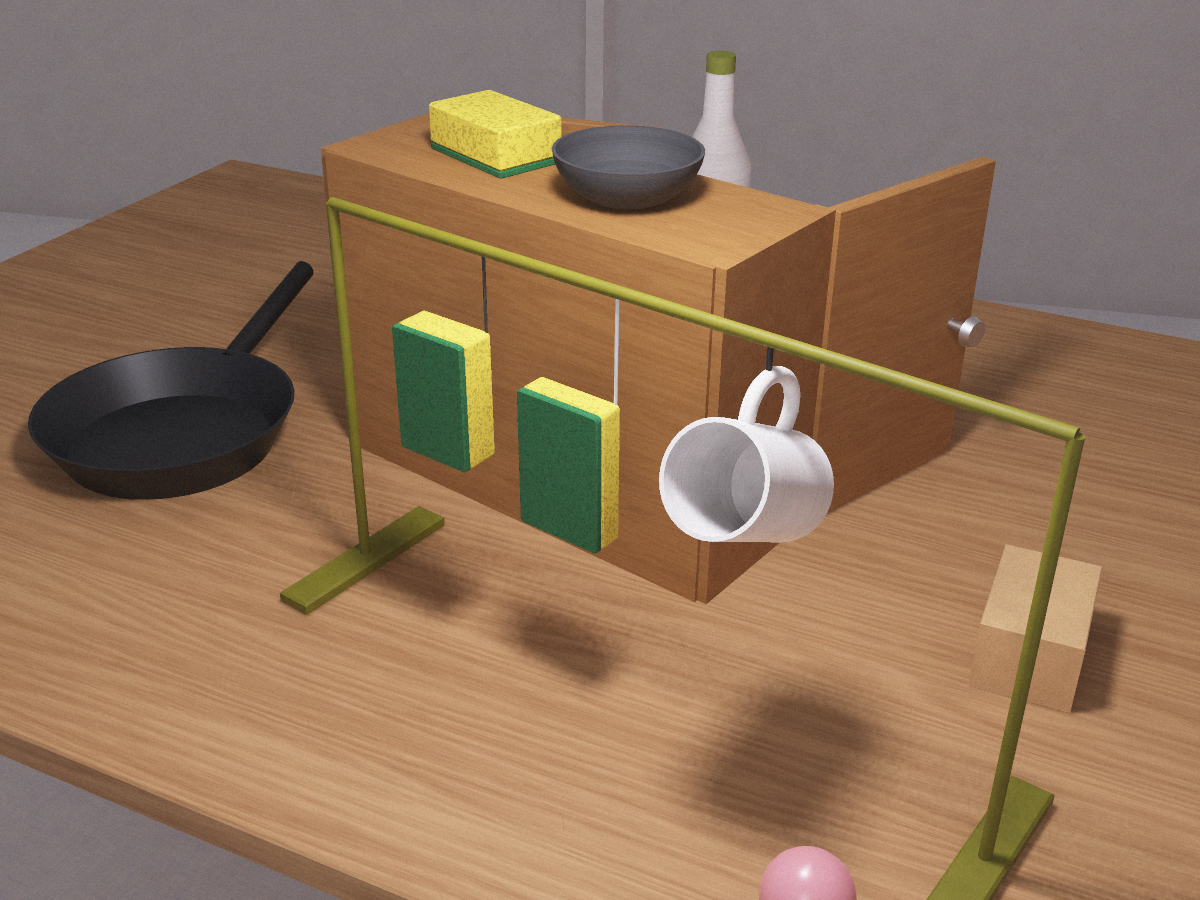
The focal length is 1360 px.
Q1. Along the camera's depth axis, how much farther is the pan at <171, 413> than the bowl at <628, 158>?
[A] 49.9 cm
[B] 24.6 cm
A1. [B]

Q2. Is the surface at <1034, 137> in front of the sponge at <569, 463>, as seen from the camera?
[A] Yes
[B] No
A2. [B]

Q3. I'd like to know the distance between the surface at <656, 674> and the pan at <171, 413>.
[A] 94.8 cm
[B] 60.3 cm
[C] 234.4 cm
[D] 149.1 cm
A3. [B]

